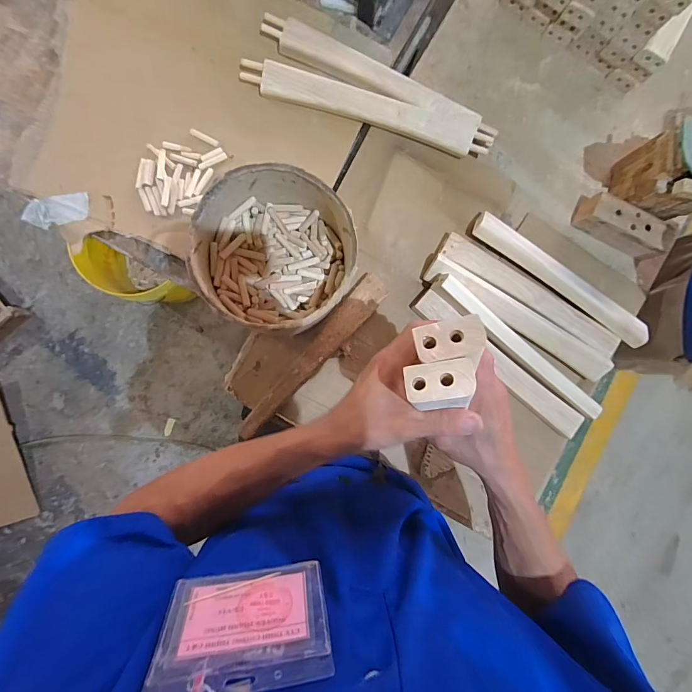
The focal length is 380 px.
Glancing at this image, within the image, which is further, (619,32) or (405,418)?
(619,32)

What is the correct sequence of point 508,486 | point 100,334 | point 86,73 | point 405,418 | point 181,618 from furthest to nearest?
point 100,334 → point 86,73 → point 508,486 → point 405,418 → point 181,618

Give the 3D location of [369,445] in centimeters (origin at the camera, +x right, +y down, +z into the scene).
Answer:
(2.1, 8.7, 33.0)

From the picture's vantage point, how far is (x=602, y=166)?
0.70 meters

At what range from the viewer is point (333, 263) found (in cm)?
57.4

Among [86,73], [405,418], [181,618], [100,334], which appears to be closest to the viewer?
[181,618]

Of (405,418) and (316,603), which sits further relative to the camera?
(405,418)

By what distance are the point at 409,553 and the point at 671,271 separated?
0.82 meters

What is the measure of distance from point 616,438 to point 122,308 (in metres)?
1.88

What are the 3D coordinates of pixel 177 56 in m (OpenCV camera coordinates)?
(-0.283, -0.484, 0.632)

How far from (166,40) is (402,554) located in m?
0.83

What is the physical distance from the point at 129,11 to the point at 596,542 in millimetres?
2057

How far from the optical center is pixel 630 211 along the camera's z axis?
653 mm

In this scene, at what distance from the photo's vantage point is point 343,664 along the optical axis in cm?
21.4

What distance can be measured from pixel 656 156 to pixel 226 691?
83.3 cm

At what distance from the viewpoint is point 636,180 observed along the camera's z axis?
2.107ft

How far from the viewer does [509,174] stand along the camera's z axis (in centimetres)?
69.8

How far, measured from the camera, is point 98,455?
1.35 metres

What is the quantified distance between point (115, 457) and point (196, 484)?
1235 mm

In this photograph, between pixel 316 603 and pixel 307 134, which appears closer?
pixel 316 603

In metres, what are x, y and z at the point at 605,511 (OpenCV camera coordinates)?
(1.017, 0.650, 1.481)

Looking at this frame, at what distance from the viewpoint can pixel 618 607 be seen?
1.48 metres

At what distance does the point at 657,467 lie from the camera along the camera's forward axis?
1.44m
